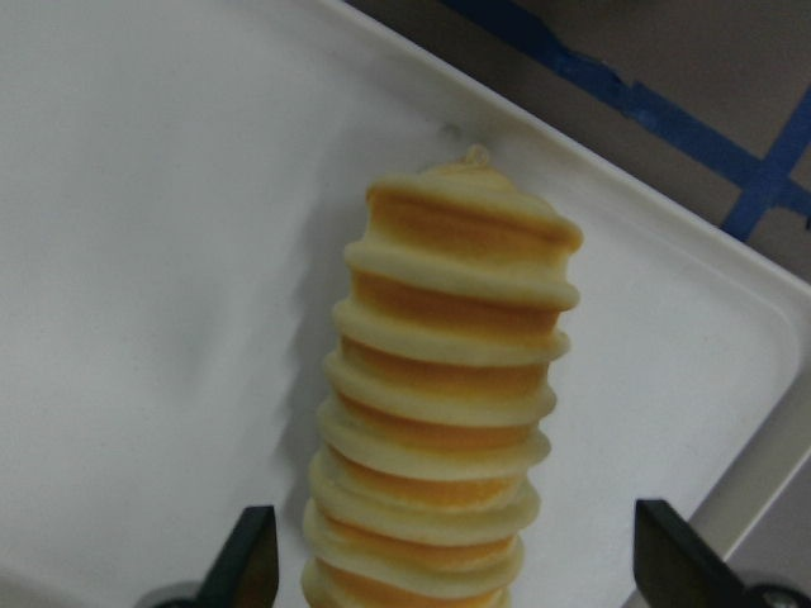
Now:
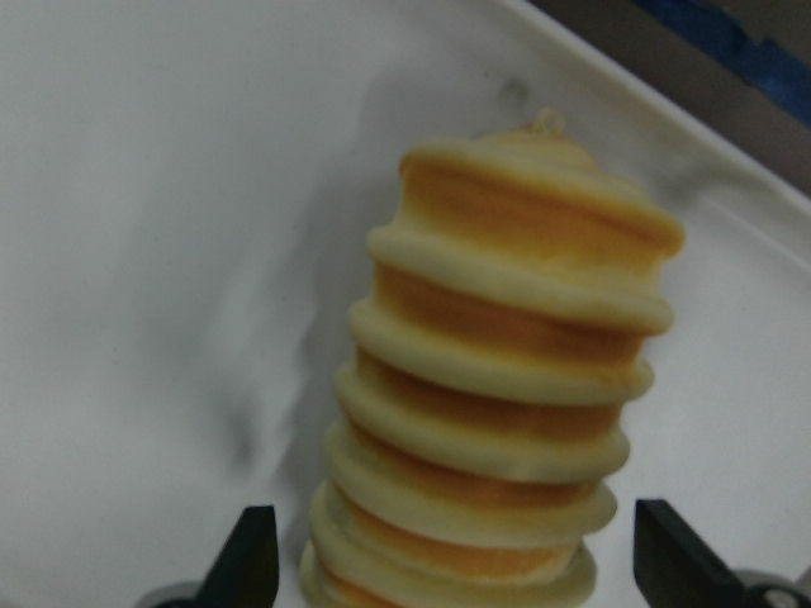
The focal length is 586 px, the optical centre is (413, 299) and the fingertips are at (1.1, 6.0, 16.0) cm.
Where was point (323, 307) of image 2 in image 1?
[310, 308]
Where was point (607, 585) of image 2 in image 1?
[548, 512]
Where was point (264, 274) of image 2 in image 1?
[259, 285]
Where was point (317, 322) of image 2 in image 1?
[306, 321]
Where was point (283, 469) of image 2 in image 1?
[282, 446]
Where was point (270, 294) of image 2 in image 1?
[265, 301]
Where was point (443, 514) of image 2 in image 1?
[417, 458]
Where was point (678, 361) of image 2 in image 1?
[587, 329]
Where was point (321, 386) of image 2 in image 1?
[311, 373]
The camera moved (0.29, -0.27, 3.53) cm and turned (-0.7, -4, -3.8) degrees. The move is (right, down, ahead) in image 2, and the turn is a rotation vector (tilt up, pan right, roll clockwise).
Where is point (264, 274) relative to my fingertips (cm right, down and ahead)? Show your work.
Same point in image 1: (259, 285)
Lens distortion: small
Corrected for the turn = (259, 285) rotated by (0.7, 4, 3.8) degrees = (303, 269)
Shift in x = 303 − 264 = 39 px
Pixels from centre = 303 − 413 = -110 px
Depth = (focal length × move right − pixels from centre × move ahead) ÷ shift = (586 × 0.29 − (-110) × 3.53) ÷ 39 = (169.94 − (-388.3)) ÷ 39 = 558.24 ÷ 39 = 14.3 cm
Right of the camera = (x − centre x) × depth ÷ focal length = (264 − 413) × 14.3 ÷ 586 = -3.6 cm
Down from the camera = (y − centre y) × depth ÷ focal length = (274 − 299) × 14.3 ÷ 586 = -0.6 cm
From the fingertips = (right, down, depth) − fingertips = (-3.6, -0.6, 14.3) − (1.1, 6.0, 16.0) = (-4.7, -6.6, -1.7) cm
If I closed now, would that point be between the fingertips? no
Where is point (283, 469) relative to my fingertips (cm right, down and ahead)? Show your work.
Same point in image 1: (282, 446)
Lens distortion: small
Corrected for the turn = (282, 446) rotated by (0.7, 4, 3.8) degrees = (316, 429)
Shift in y = 429 − 469 = -40 px
Pixels from centre = 429 − 299 = 130 px
Depth = (focal length × move down − pixels from centre × move ahead) ÷ shift = (586 × (-0.27) − 130 × 3.53) ÷ (-40) = (-158.22 − 458.9) ÷ (-40) = -617.12 ÷ (-40) = 15.4 cm
Right of the camera = (x − centre x) × depth ÷ focal length = (283 − 413) × 15.4 ÷ 586 = -3.4 cm
Down from the camera = (y − centre y) × depth ÷ focal length = (469 − 299) × 15.4 ÷ 586 = 4.5 cm
From the fingertips = (right, down, depth) − fingertips = (-3.4, 4.5, 15.4) − (1.1, 6.0, 16.0) = (-4.5, -1.5, -0.6) cm
If I closed now, would that point be between the fingertips? maybe
